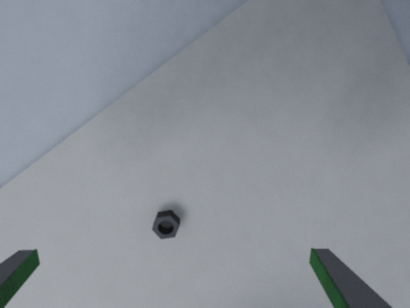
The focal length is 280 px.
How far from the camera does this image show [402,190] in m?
0.153

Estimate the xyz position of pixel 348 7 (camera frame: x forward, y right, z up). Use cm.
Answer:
(12.6, 6.4, 6.5)

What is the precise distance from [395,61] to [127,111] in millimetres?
129

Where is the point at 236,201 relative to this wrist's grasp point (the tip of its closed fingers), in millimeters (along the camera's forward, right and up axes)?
(50, 28, 11)

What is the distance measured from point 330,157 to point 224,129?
0.058 m

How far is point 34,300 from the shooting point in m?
0.166

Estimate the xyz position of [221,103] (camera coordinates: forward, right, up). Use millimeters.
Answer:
(136, 8, 25)

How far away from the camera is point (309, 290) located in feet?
0.561

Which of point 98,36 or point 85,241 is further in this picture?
point 85,241

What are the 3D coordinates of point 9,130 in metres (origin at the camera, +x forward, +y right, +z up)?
(0.139, -0.096, 0.012)

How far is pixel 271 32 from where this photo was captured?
0.419 feet

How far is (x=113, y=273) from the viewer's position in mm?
163

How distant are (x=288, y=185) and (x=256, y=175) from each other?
0.019m

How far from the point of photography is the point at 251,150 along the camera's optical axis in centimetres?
14.4

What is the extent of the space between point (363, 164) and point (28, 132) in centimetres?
17.2

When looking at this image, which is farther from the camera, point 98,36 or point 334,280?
point 98,36

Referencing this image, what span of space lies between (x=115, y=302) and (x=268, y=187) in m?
0.115

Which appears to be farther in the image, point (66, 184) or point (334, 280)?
point (66, 184)

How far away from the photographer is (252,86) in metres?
0.134

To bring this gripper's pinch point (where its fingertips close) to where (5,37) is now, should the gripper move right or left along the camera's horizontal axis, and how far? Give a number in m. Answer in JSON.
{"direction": "left", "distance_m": 0.079}

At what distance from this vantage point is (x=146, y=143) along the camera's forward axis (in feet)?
0.462

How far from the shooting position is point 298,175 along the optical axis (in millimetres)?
149

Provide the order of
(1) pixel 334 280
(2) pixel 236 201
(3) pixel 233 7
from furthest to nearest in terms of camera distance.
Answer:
1. (2) pixel 236 201
2. (3) pixel 233 7
3. (1) pixel 334 280

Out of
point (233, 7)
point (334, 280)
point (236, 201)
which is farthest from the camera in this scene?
point (236, 201)

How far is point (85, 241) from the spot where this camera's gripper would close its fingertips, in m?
0.078

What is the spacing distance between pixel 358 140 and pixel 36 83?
0.161 m
